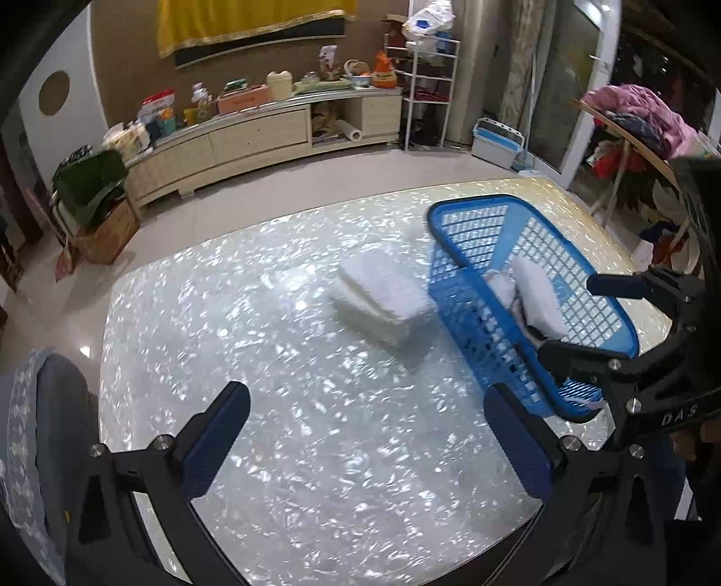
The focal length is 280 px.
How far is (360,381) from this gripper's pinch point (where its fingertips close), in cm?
18.3

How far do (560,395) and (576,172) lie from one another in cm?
208.8

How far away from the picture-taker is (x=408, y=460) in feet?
0.829

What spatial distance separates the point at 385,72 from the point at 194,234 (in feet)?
4.484

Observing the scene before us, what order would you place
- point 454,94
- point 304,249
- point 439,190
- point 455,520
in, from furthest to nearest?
point 454,94, point 439,190, point 304,249, point 455,520

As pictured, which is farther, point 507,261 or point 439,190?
point 439,190

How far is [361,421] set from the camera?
0.911 ft

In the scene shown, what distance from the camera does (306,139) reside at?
1352 millimetres

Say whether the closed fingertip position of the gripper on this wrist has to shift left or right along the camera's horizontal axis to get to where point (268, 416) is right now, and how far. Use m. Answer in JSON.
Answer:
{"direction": "left", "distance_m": 0.106}

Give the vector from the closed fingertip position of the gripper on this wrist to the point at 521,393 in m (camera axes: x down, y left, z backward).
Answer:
(0.048, -0.143, -0.082)

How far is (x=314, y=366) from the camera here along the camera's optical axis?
313 mm

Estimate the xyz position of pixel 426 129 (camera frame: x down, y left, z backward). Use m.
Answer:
(-1.195, -0.423, -1.607)

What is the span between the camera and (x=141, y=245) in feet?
3.446

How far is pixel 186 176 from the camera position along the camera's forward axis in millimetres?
1167

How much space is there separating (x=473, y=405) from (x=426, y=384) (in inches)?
2.51

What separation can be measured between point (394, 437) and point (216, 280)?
1.108ft

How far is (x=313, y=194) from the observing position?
1.261 m

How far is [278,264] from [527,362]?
355 millimetres

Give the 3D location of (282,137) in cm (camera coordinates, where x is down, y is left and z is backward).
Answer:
(-90.8, 45.6, -127.9)

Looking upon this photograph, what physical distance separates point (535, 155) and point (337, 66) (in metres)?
1.607

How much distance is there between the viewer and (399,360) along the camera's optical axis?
0.321m

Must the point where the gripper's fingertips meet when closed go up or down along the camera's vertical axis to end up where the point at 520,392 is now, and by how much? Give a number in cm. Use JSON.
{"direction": "down", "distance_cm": 4.8}

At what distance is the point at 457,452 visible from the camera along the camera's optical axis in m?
0.257

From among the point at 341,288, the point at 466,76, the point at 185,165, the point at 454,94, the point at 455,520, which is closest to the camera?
the point at 455,520

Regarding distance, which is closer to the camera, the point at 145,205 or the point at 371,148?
the point at 145,205

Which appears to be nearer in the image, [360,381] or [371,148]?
[360,381]

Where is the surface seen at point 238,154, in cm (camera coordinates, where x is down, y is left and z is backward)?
(-80.5, 68.9, -123.7)
